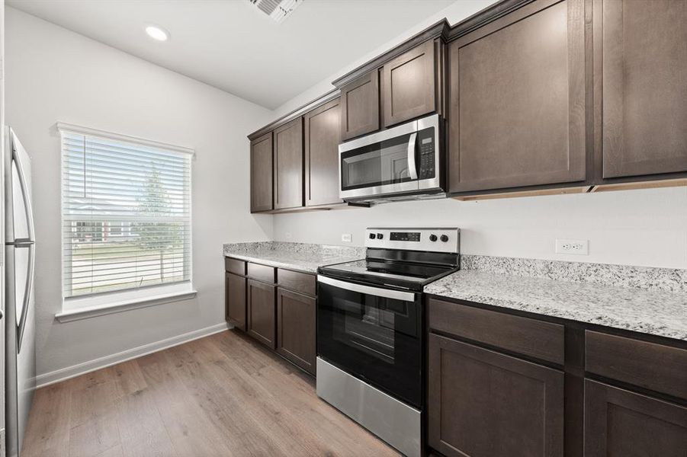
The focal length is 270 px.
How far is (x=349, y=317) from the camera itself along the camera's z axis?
178cm

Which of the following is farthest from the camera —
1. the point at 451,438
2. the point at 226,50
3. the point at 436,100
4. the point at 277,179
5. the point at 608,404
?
the point at 277,179

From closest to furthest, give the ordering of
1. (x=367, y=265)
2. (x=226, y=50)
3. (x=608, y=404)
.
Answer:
(x=608, y=404), (x=367, y=265), (x=226, y=50)

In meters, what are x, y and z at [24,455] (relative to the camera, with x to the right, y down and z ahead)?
(-1.72, 1.23, 1.49)

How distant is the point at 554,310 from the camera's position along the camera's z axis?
105cm

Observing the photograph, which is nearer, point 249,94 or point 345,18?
point 345,18

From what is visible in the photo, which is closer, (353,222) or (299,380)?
(299,380)

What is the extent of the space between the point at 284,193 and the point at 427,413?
2264mm

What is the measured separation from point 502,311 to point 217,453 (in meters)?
1.67

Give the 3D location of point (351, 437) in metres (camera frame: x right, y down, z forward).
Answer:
(0.05, 1.24, 1.63)

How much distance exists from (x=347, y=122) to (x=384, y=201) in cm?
69

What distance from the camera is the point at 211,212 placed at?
122 inches

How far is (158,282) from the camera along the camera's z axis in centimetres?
277

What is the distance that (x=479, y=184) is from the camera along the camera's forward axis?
1525 mm

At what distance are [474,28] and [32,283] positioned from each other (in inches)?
122

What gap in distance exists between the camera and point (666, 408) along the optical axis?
0.87 m

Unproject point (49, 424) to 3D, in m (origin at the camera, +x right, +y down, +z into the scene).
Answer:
(-1.83, 1.22, 1.71)

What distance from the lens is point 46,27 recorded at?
2.13m

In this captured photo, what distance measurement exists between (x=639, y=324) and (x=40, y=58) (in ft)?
12.7

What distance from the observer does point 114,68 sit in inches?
96.1

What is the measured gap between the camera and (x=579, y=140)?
124cm

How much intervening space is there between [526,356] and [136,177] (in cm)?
324

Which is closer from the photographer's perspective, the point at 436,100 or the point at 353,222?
the point at 436,100
